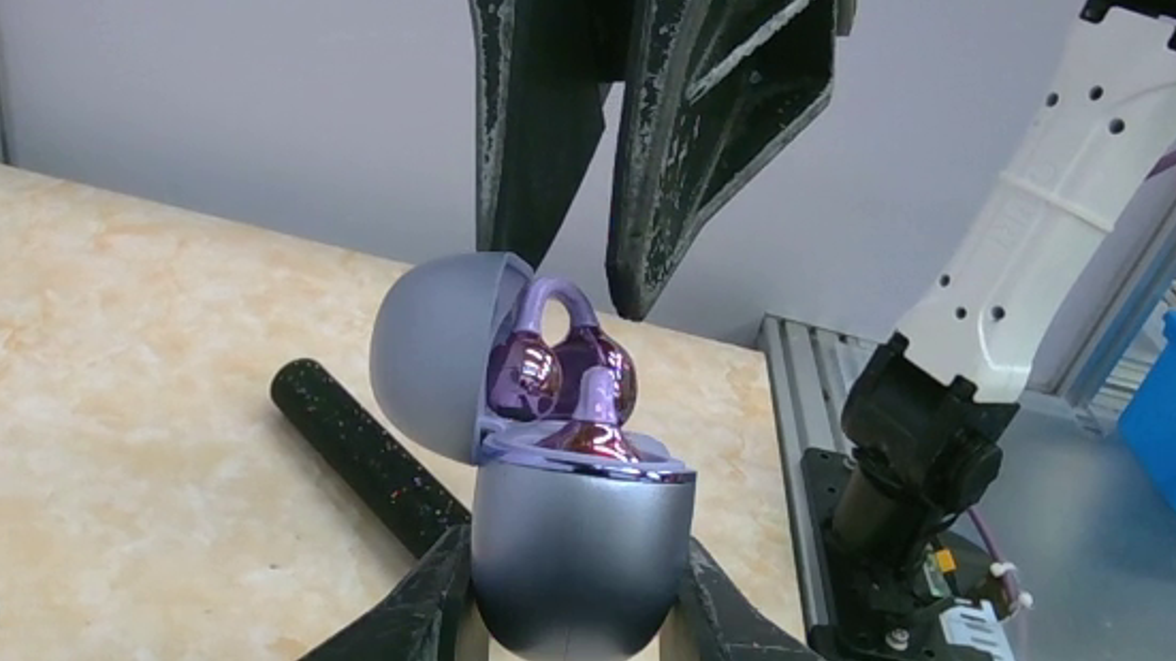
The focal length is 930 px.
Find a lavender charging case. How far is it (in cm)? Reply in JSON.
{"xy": [583, 514], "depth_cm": 10.5}
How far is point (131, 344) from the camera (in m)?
0.623
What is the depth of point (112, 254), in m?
0.711
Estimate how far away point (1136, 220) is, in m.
0.776
